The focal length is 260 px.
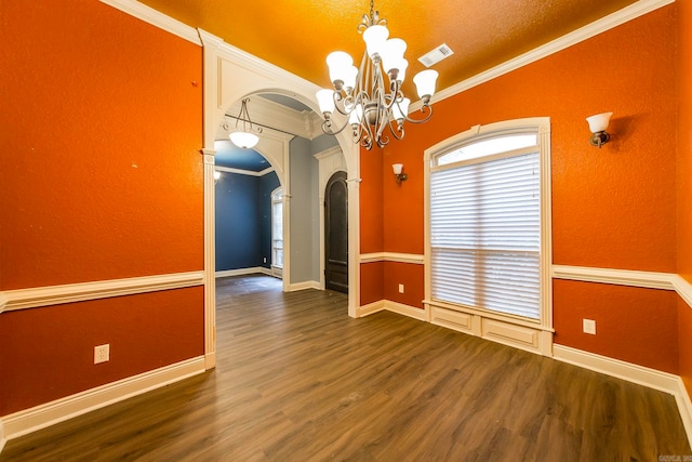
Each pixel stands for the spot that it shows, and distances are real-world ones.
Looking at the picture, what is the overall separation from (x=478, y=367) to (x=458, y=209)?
5.63 ft

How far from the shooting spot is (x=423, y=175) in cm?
356

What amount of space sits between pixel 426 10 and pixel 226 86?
1865 millimetres

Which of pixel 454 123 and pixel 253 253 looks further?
pixel 253 253

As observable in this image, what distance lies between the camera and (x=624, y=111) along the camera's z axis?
7.05ft

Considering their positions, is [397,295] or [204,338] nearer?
[204,338]

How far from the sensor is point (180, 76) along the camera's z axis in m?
2.25

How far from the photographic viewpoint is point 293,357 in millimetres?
2574

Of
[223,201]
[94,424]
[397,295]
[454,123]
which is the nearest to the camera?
[94,424]

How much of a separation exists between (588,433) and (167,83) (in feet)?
12.7

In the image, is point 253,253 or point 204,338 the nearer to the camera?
point 204,338

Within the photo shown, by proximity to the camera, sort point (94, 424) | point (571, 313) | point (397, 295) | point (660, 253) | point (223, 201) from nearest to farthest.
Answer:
point (94, 424) → point (660, 253) → point (571, 313) → point (397, 295) → point (223, 201)

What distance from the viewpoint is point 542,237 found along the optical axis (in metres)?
2.56

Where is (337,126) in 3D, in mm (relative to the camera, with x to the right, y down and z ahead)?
(-112, -1454, 3652)

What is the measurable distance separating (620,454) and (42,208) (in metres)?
3.74

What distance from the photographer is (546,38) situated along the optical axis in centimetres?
244

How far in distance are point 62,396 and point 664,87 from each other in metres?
4.83

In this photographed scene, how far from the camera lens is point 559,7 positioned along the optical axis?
2.09 meters

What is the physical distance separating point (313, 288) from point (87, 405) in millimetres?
3929

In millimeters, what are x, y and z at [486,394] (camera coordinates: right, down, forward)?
(1064, 1241, 2002)

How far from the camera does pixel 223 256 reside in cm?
734

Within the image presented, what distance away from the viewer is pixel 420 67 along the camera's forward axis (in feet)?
9.32

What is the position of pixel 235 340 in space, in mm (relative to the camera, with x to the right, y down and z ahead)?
(-1259, 1240, 2992)
